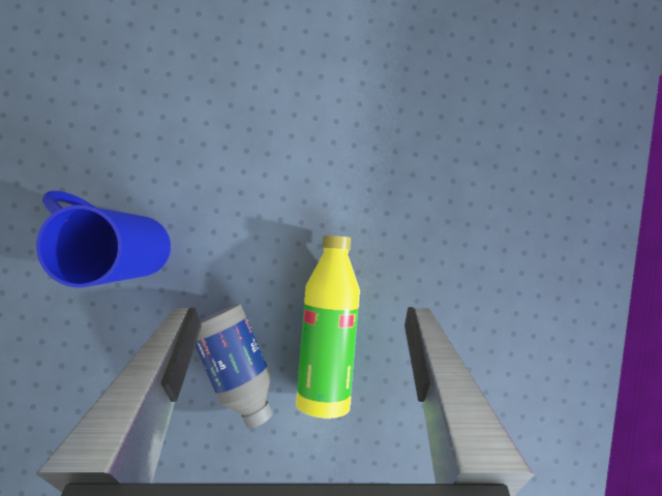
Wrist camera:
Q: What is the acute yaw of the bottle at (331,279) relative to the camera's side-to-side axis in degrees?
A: 85 deg
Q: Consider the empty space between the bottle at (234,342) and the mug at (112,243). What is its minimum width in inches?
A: 2.8 inches
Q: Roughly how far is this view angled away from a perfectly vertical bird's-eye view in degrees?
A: 3 deg
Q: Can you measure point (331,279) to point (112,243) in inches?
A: 9.7 inches
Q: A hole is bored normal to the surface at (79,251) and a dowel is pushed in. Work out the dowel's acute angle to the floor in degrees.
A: 0 deg
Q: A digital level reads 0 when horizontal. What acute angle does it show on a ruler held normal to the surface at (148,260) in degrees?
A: 0 deg
